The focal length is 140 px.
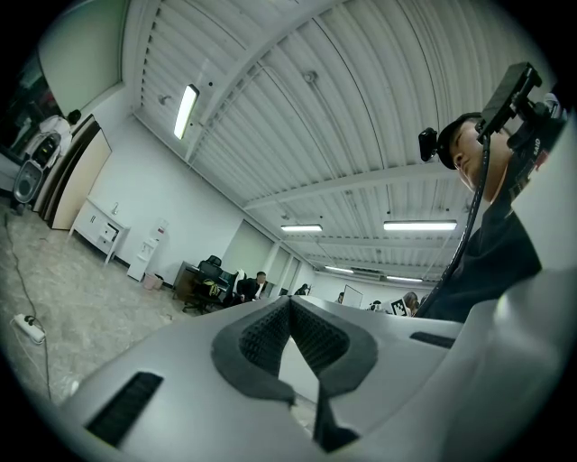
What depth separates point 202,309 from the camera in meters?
2.175

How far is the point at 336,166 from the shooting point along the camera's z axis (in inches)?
72.43

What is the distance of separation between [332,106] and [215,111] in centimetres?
165.5

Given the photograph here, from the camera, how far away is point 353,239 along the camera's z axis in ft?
11.406

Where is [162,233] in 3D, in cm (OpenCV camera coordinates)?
(-262.2, 6.7, 220.3)

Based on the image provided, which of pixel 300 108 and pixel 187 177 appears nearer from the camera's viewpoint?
pixel 300 108

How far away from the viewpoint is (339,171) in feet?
6.251

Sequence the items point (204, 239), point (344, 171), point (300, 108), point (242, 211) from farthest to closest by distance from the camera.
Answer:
point (242, 211)
point (204, 239)
point (344, 171)
point (300, 108)

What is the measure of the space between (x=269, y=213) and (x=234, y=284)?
2.166 metres

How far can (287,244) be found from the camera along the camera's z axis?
5419mm

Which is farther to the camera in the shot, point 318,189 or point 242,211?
point 242,211

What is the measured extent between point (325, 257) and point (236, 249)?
3.451 meters

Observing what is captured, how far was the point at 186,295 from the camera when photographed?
2.281m

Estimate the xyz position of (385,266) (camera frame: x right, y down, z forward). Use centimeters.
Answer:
(331.4, 127.0, 404.5)

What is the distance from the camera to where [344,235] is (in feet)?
11.508

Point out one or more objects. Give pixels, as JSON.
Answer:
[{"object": "cabinet", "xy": [98, 229]}]

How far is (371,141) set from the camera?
4.330ft

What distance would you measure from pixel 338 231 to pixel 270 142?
2647 millimetres
